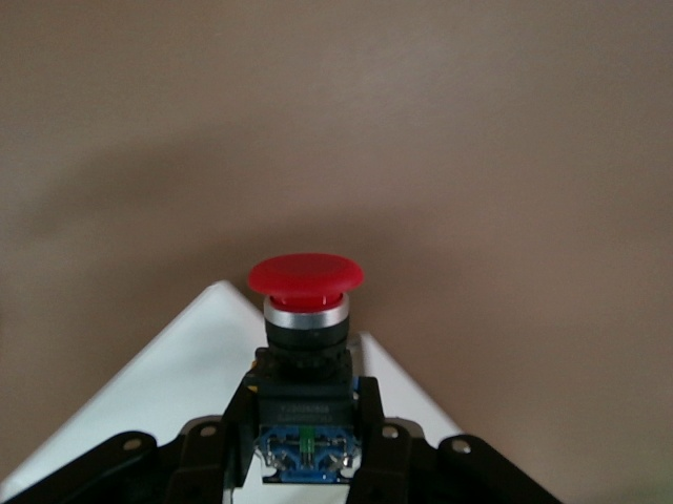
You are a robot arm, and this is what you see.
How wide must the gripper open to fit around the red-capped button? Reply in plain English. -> About 3.8 centimeters, judging by the image.
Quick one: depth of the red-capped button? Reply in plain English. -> Its depth is about 13.1 centimeters.
